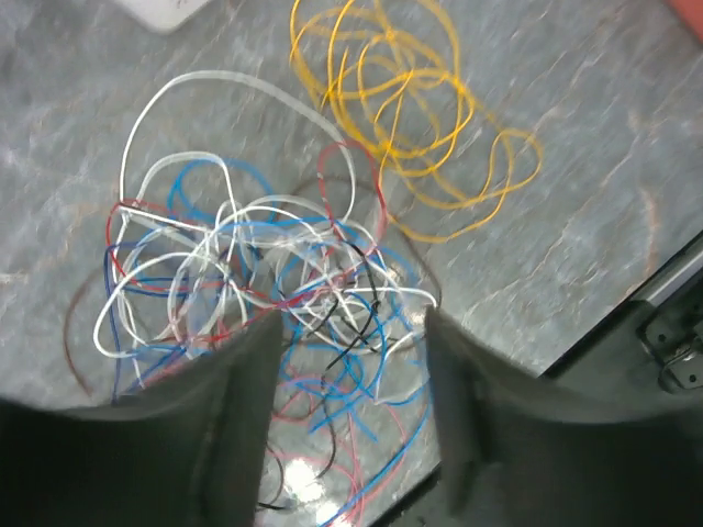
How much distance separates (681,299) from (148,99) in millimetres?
444

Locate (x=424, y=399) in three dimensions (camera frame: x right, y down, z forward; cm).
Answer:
(5.0, 10.1, 32.2)

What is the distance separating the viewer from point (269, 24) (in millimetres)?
335

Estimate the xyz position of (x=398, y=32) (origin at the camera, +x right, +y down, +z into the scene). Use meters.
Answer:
(0.033, -0.189, 0.346)

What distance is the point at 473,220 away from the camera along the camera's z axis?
1.111ft

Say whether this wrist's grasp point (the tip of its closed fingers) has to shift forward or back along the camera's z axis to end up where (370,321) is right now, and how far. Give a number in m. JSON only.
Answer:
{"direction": "forward", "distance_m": 0.173}

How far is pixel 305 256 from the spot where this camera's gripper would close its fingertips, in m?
0.178

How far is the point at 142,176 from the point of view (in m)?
0.315

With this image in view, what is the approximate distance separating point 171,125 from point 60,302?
150 mm

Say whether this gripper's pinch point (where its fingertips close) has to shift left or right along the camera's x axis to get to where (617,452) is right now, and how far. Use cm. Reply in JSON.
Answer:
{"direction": "right", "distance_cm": 3.4}

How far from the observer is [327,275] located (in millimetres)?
322

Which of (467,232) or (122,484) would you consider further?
(467,232)

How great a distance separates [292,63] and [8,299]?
26.8cm

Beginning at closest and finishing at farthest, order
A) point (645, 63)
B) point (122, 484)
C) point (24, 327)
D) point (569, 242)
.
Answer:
point (122, 484), point (24, 327), point (569, 242), point (645, 63)

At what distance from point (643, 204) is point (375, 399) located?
273 millimetres

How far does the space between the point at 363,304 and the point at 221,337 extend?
21.4 centimetres

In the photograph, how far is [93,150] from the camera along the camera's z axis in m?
0.313

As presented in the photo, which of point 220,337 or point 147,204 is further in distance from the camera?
point 147,204

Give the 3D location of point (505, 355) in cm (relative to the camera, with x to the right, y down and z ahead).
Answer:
(3.4, 2.1, 9.9)

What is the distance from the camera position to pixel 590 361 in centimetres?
33.7

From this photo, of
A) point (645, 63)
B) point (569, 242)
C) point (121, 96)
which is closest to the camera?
point (121, 96)

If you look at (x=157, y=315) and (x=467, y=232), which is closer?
(x=157, y=315)

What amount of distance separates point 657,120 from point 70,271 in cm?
48.3

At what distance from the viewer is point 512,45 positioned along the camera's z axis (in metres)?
0.356

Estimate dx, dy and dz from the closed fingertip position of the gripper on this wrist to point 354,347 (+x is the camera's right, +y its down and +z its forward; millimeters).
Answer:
(-1, 43, 170)

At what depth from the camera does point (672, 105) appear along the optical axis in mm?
367

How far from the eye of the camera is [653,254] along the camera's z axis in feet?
1.158
